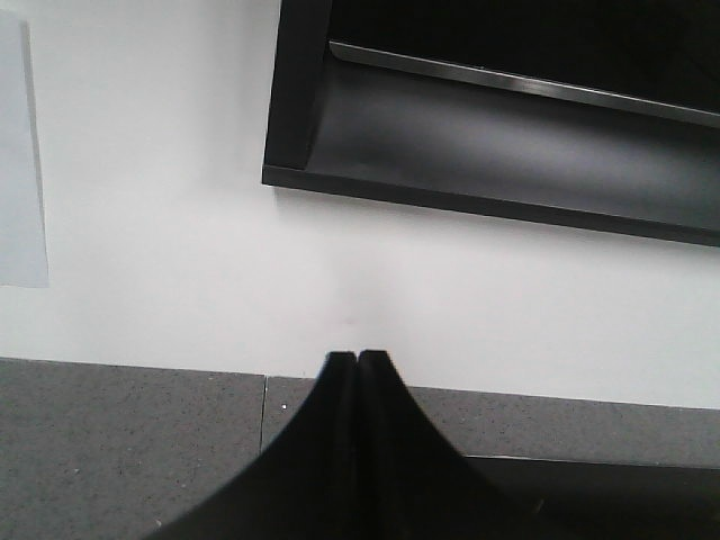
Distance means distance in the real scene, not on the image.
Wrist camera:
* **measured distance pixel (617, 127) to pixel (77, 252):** 0.542 m
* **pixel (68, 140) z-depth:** 0.506 m
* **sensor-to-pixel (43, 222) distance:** 0.548 m
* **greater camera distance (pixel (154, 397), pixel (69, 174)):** Pixel (154, 397)
